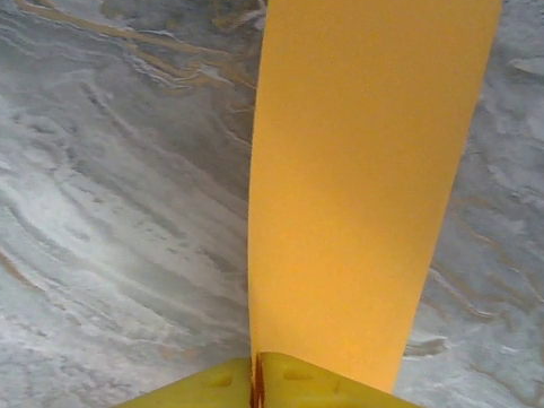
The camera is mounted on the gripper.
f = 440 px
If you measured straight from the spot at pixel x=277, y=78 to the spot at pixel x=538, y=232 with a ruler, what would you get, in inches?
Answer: The spot at pixel x=277, y=78 and the spot at pixel x=538, y=232 are 4.2 inches apart.
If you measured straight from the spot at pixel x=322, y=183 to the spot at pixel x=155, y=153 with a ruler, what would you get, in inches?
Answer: The spot at pixel x=322, y=183 and the spot at pixel x=155, y=153 are 2.1 inches apart.
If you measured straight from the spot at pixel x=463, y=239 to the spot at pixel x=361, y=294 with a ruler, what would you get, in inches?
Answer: The spot at pixel x=463, y=239 and the spot at pixel x=361, y=294 are 1.6 inches apart.
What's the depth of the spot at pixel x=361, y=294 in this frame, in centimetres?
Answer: The range from the camera to the spot at pixel x=361, y=294 is 15.0 centimetres.
